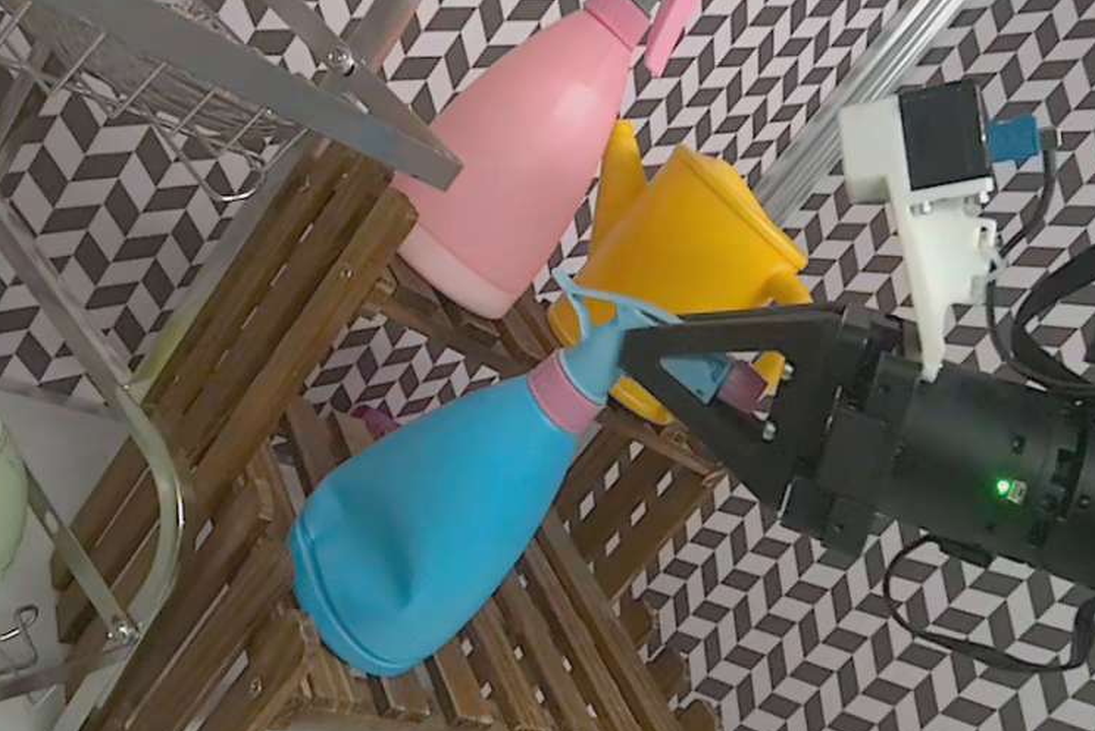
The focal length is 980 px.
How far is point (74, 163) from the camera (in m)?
0.591
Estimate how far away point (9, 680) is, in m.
0.392
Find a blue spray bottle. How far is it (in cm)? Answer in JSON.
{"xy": [431, 527], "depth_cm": 38.7}
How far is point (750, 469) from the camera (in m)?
0.351
